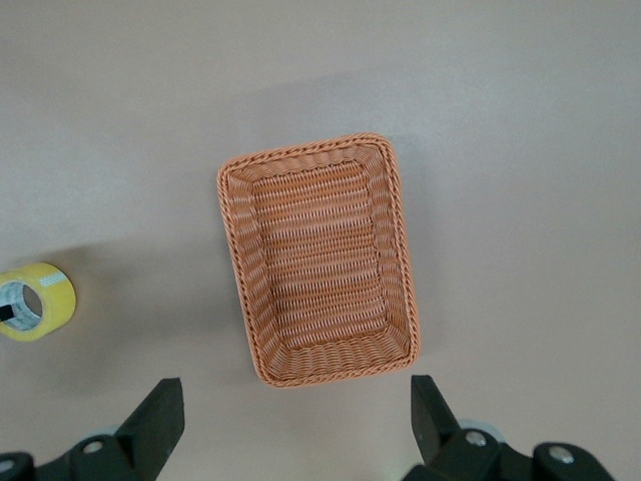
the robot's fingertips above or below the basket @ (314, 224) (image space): below
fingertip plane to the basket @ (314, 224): 0.434 metres
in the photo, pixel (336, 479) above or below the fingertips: below
